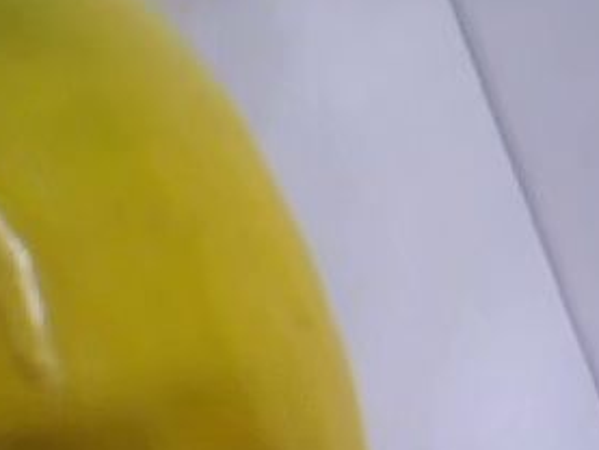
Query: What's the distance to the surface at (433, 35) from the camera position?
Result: 373 mm
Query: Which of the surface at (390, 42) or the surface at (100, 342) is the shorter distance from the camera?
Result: The surface at (100, 342)
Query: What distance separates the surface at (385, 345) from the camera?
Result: 341 mm
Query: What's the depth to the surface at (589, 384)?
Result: 379 mm
